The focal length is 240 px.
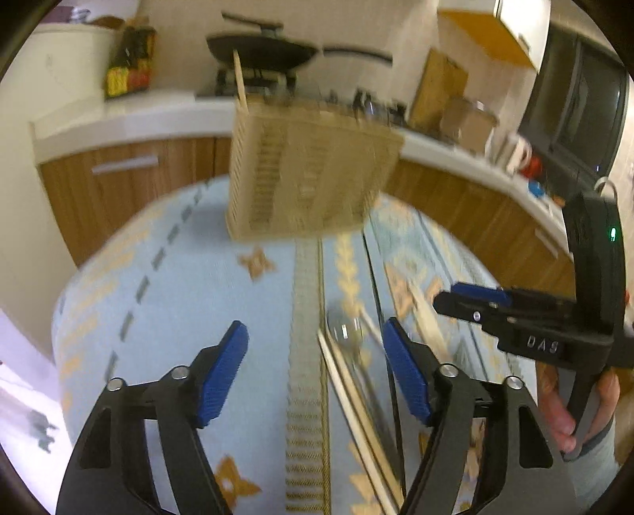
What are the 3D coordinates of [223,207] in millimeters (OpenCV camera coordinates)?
(-124, -72, 300)

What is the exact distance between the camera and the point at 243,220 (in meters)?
0.24

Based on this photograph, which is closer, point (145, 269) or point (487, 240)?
point (145, 269)

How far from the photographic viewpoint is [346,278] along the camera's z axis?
267 millimetres

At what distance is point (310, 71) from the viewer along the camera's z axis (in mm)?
760

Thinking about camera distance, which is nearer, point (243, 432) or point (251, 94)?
point (243, 432)

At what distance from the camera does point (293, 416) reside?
6.01 inches

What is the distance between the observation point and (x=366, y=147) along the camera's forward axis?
229 mm

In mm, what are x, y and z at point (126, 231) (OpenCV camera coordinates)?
(-229, -37, 225)

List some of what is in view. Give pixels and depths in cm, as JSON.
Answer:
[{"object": "woven utensil basket", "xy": [309, 174], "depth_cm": 23.0}, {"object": "spoon", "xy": [343, 329], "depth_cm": 21.9}, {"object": "patterned cloth", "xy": [159, 285], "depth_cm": 19.6}]

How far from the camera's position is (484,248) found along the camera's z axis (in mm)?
910

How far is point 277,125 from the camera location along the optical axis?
17.8cm

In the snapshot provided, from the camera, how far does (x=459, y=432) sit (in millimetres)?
46

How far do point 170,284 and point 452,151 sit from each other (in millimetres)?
733

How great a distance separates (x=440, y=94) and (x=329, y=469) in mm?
1442

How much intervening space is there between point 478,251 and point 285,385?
3.596 feet

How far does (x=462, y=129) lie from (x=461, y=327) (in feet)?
3.21

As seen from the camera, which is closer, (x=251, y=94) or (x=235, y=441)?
(x=235, y=441)
